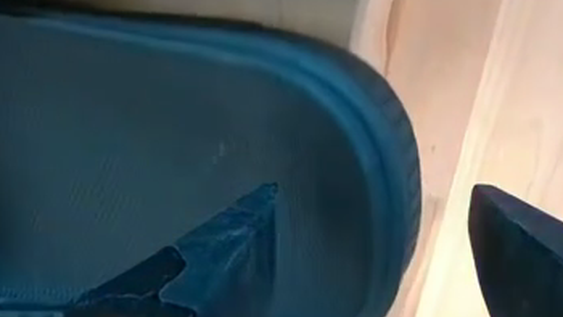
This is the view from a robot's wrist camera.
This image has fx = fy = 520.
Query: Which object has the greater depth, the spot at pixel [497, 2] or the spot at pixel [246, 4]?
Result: the spot at pixel [497, 2]
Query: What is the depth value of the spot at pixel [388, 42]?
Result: about 26 cm
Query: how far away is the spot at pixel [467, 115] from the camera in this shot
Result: about 26 cm
